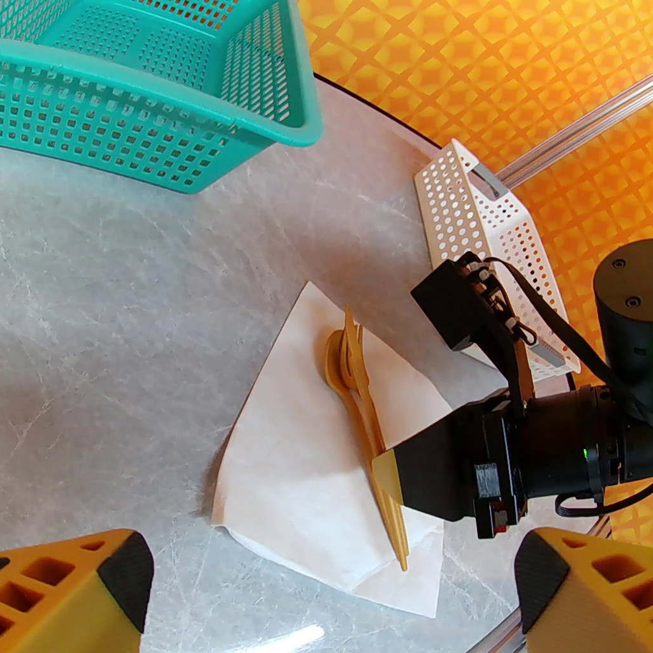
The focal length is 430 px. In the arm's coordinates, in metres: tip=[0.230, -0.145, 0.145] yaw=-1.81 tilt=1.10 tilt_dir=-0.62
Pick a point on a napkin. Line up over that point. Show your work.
Napkin: pixel (294, 458)
Spot straight below the gripper: (140, 536)
Error right in the image ≈ 0.095 m
Error up in the image ≈ 0.058 m
Image right, in the arm's axes = (cos(yaw), sin(yaw)) = (cos(-1.81), sin(-1.81)) = (-0.237, -0.972)
Image up, in the arm's axes = (-sin(yaw), cos(yaw)) = (0.972, -0.237)
Move = error right × image right + error up × image up = 0.095 × (-0.237, -0.972) + 0.058 × (0.972, -0.237) = (0.034, -0.106) m
New position = tip + move = (0.230, -0.145) + (0.034, -0.106) = (0.264, -0.251) m
Length of the move = √(0.034² + (-0.106)²) = 0.111 m
Lined up to begin with (within 0.02 m)? 0.111 ≥ 0.02, so no
